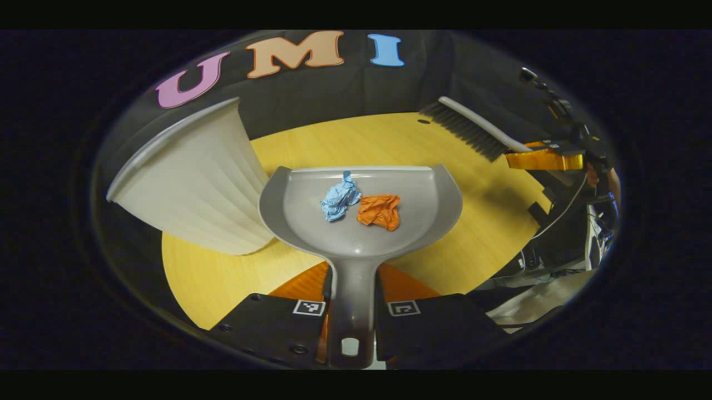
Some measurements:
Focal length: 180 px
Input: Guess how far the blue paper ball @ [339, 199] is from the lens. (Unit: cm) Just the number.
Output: 17.5
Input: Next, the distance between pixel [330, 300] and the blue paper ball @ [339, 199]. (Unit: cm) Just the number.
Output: 11.0
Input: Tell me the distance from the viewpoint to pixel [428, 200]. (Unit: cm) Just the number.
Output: 18.0
